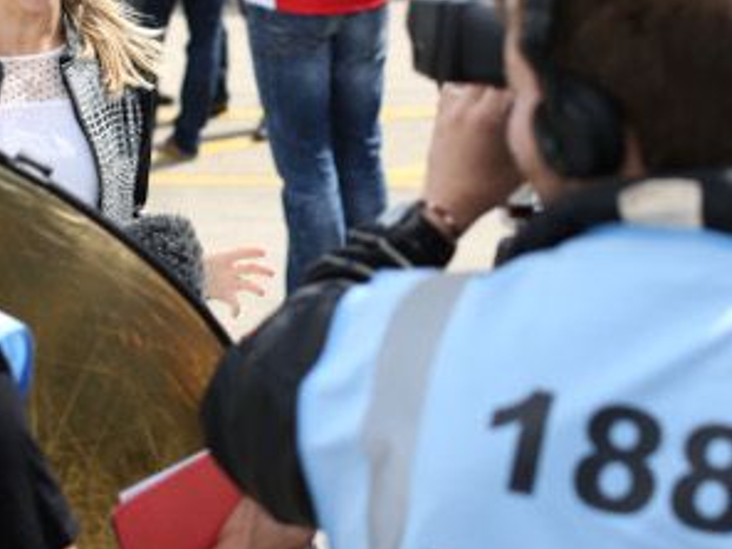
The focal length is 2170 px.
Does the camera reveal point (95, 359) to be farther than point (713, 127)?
Yes

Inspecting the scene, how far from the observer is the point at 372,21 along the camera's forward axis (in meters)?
6.96

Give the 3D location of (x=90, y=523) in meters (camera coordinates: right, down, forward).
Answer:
(-0.34, 0.31, 2.71)

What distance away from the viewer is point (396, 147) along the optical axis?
947 centimetres

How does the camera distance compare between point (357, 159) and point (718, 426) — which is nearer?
point (718, 426)

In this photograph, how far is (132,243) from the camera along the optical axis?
264 centimetres

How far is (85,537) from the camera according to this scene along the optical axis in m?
2.70

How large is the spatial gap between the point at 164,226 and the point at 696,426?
1.88 metres

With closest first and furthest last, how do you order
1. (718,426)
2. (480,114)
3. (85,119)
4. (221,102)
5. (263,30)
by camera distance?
(718,426) < (480,114) < (85,119) < (263,30) < (221,102)

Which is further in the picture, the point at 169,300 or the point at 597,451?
the point at 169,300

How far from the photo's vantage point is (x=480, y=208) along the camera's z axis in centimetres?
217

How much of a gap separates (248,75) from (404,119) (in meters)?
1.35

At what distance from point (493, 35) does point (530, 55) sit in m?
0.20

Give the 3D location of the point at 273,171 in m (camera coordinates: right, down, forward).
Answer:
(-0.38, -0.42, 8.98)

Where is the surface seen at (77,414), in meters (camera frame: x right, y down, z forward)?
(-0.35, 0.17, 2.69)

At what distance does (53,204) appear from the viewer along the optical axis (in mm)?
2604

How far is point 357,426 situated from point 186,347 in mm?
833

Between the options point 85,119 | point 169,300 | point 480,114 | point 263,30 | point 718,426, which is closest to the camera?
point 718,426

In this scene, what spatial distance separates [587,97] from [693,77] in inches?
3.5

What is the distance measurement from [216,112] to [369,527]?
824cm

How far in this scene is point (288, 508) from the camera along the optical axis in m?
1.97

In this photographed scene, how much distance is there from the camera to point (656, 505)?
175 cm

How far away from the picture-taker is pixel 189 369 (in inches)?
105
